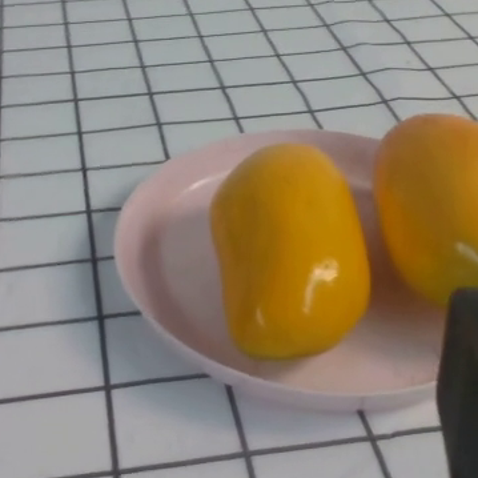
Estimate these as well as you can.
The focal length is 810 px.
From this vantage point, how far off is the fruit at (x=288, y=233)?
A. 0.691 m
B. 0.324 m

B.

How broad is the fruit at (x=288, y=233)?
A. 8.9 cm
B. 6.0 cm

B.

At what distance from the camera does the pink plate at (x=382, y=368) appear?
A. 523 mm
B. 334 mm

B.

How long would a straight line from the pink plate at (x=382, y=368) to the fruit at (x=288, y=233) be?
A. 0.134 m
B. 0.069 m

B.

